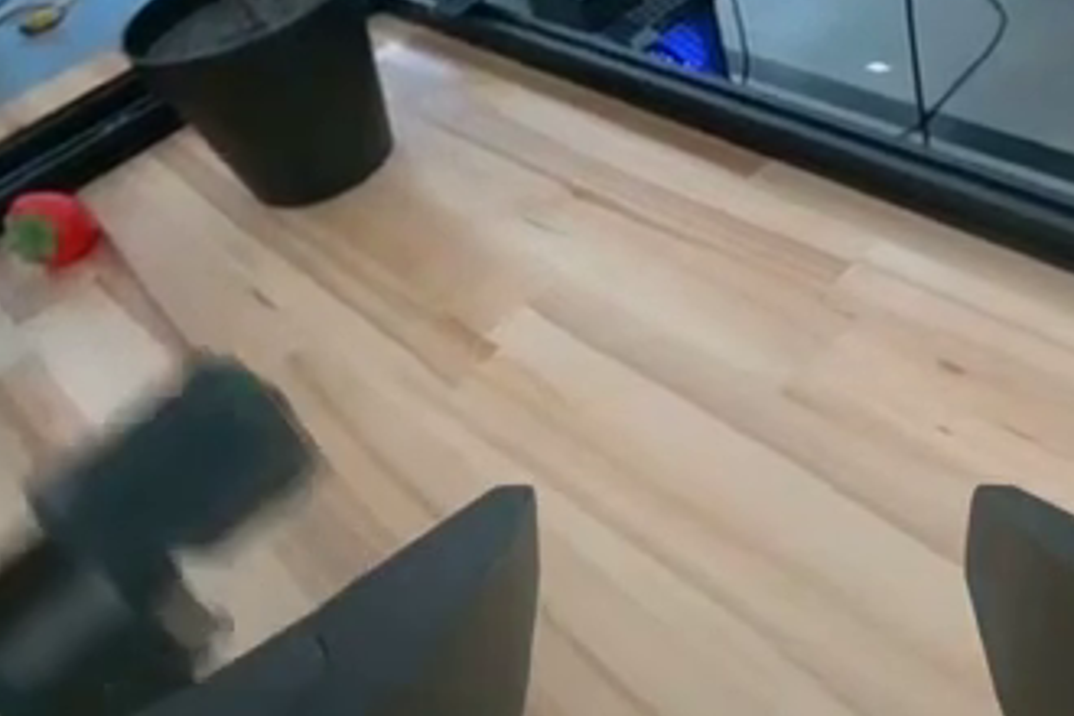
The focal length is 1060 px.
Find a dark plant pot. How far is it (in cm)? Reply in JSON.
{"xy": [268, 86], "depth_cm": 48.7}
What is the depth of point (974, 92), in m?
1.968
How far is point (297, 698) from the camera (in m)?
0.062
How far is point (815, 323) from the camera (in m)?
0.408
